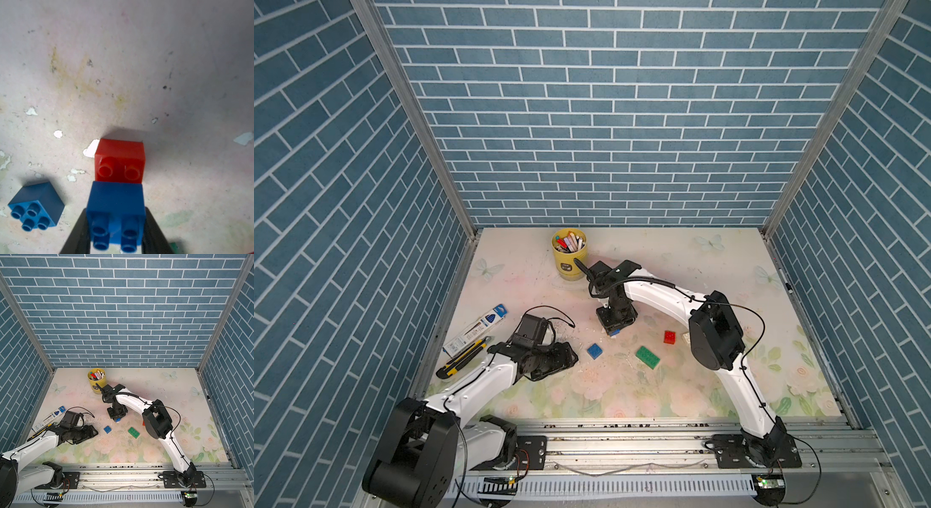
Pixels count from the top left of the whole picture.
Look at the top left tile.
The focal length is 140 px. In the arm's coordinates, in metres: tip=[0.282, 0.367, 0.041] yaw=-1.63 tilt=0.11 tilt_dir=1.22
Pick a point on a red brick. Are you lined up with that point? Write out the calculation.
Red brick: pixel (120, 160)
Going straight down, the gripper lands at: (113, 212)
Gap right in the picture ~ 0.003 m
Gap up in the picture ~ 0.034 m
Picture right, in the arm's axes = (cos(yaw), sin(yaw)) = (cos(-1.63), sin(-1.63)) = (-0.059, -0.998)
Picture up, in the arm's axes = (-sin(yaw), cos(yaw)) = (0.998, -0.059)
Move = gap right * picture right + gap up * picture up = 0.003 * (-0.059, -0.998) + 0.034 * (0.998, -0.059) = (0.034, -0.005) m
Goal = tip + move = (0.282, 0.367) + (0.034, -0.005) = (0.316, 0.362) m
Distance to move = sqrt(0.034**2 + (-0.005)**2) = 0.034 m
Lined up (within 0.02 m)? 0.034 >= 0.02, so no
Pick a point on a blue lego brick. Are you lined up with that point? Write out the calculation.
Blue lego brick: pixel (116, 209)
Going straight down, the gripper lands at: (113, 212)
Gap right in the picture ~ 0.003 m
Gap up in the picture ~ 0.019 m
Picture right, in the arm's axes = (cos(yaw), sin(yaw)) = (cos(-1.63), sin(-1.63)) = (-0.059, -0.998)
Picture up, in the arm's axes = (-sin(yaw), cos(yaw)) = (0.998, -0.059)
Move = gap right * picture right + gap up * picture up = 0.003 * (-0.059, -0.998) + 0.019 * (0.998, -0.059) = (0.019, -0.004) m
Goal = tip + move = (0.282, 0.367) + (0.019, -0.004) = (0.301, 0.363) m
Distance to move = sqrt(0.019**2 + (-0.004)**2) = 0.019 m
Lined up (within 0.02 m)? 0.019 < 0.02, so yes
